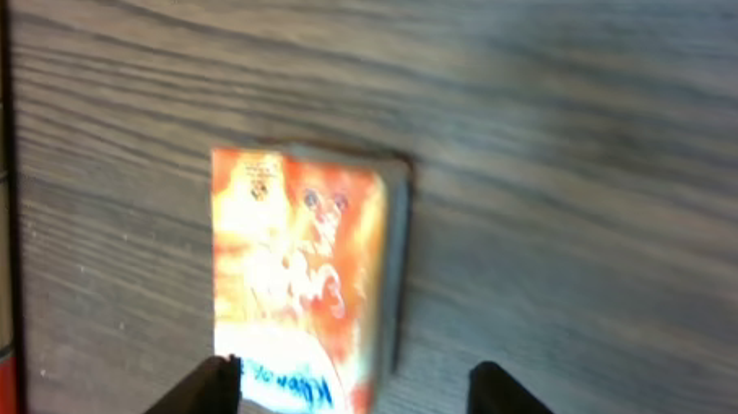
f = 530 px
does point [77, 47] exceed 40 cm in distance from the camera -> no
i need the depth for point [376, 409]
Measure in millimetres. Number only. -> 174
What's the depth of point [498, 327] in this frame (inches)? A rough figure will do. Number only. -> 6
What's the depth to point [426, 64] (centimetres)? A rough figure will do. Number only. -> 14
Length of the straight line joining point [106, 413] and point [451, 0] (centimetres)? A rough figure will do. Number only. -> 21
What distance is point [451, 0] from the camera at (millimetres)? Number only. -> 137
